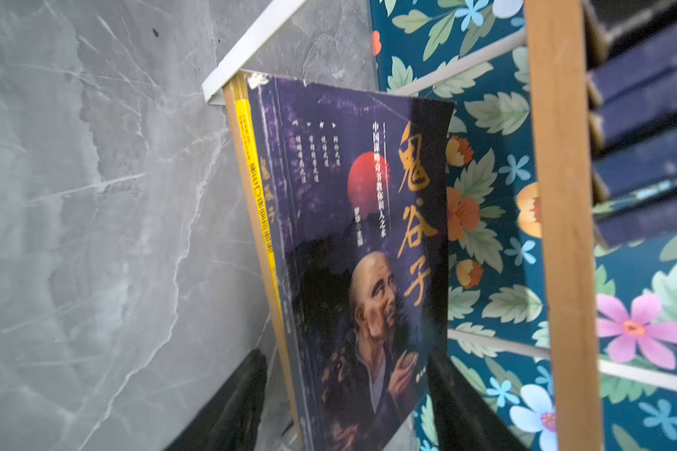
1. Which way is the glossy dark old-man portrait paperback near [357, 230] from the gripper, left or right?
right
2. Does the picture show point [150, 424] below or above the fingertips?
Below
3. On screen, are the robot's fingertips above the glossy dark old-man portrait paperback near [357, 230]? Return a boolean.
False
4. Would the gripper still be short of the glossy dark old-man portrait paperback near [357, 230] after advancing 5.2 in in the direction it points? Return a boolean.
False
